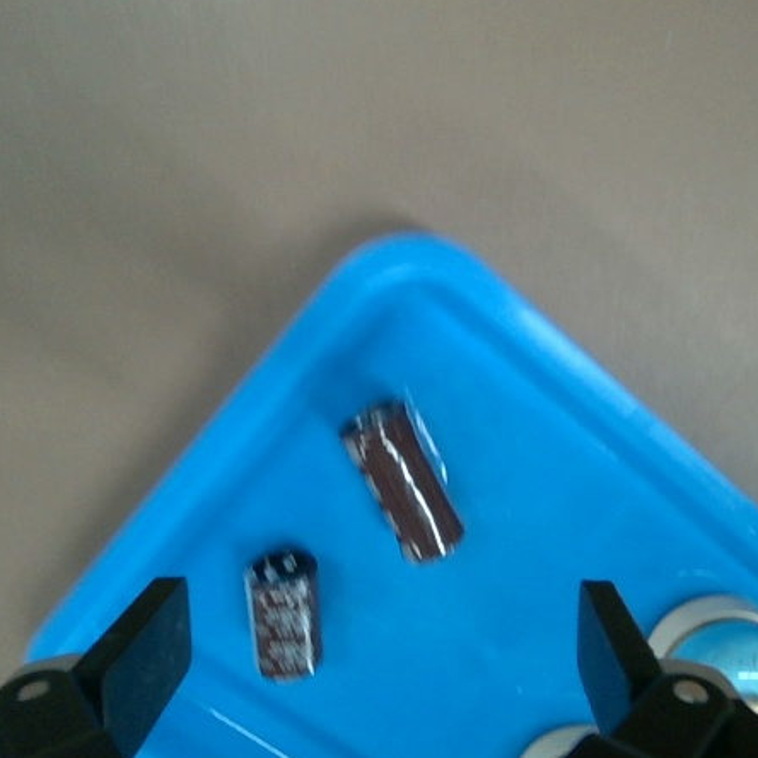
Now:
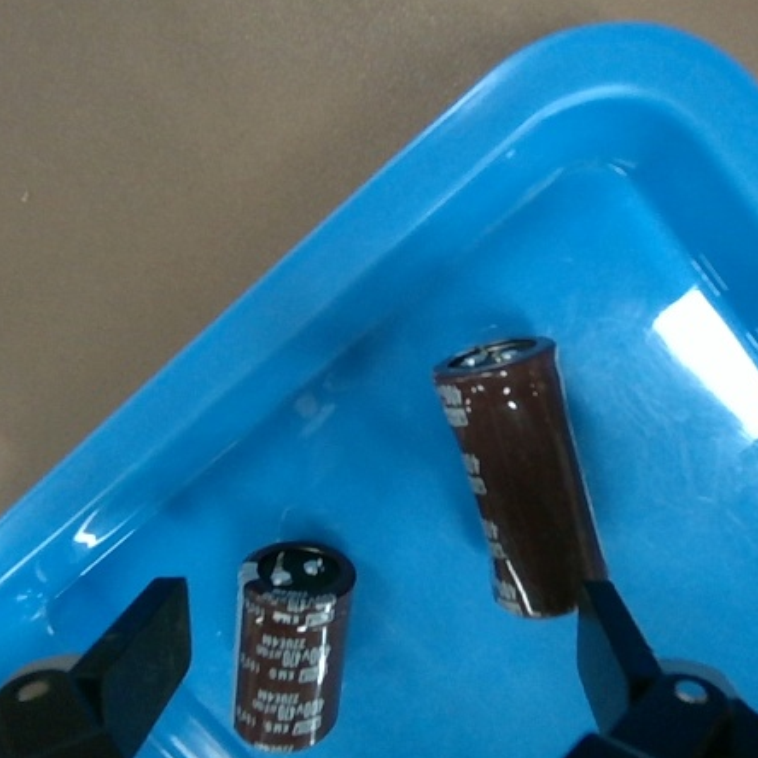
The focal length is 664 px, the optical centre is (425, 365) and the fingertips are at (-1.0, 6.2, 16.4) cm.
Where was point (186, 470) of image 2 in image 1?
[197, 518]
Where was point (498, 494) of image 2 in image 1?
[388, 497]
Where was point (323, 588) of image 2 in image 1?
[298, 574]
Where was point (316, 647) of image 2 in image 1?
[301, 612]
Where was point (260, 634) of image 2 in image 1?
[265, 609]
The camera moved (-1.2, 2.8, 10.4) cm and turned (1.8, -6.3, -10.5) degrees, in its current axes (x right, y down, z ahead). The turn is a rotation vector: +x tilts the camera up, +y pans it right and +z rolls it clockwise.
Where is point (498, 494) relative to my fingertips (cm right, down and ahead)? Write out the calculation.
Match in image 1: (388, 497)
Lens distortion: small
Corrected for the turn = (388, 497) rotated by (-1.8, 6.3, 10.5) degrees = (435, 516)
Shift in x = 435 - 498 = -63 px
Pixels from centre = 435 - 425 = 10 px
Depth = (focal length * move right - pixels from centre * move ahead) / shift = (664 * (-1.2) - 10 * 10.4) / (-63) = (-796.8 - 104) / (-63) = -900.8 / (-63) = 14.3 cm
Right of the camera = (x - centre x) * depth / focal length = (498 - 425) * 14.3 / 664 = 1.6 cm
Down from the camera = (y - centre y) * depth / focal length = (494 - 365) * 14.3 / 664 = 2.8 cm
Offset = (right, down, depth) - fingertips = (1.6, 2.8, 14.3) - (-1.0, 6.2, 16.4) = (2.6, -3.4, -2.1) cm
Would closing now pinch that exact spot? no
